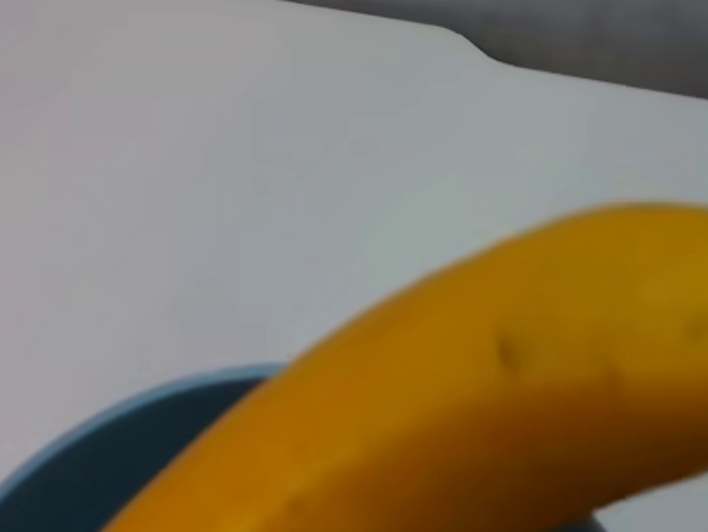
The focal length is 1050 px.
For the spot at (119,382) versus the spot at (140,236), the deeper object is the spot at (140,236).
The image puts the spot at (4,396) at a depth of 17.7 inches.
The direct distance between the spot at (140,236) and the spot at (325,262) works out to 3.9 inches.
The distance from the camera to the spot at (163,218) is 20.5 inches.
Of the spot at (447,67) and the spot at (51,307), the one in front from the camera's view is the spot at (51,307).
